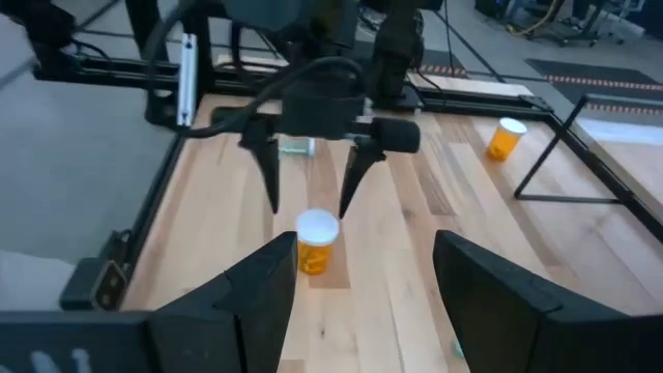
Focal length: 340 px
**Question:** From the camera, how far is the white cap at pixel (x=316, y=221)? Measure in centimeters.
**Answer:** 35.4 centimeters

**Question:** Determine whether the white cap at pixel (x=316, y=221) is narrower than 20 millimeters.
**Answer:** No

